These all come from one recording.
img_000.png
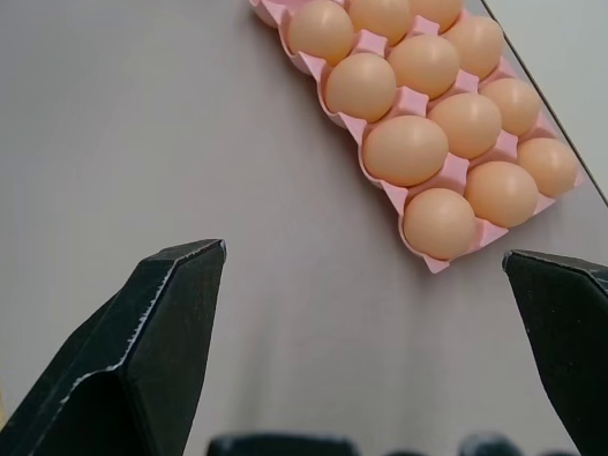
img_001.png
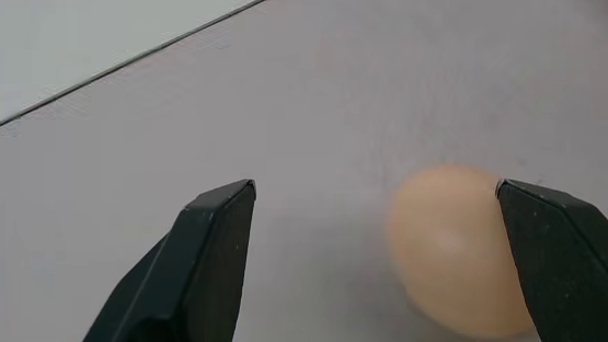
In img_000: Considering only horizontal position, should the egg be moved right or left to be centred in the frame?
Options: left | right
left
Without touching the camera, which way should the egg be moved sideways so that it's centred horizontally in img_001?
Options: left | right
left
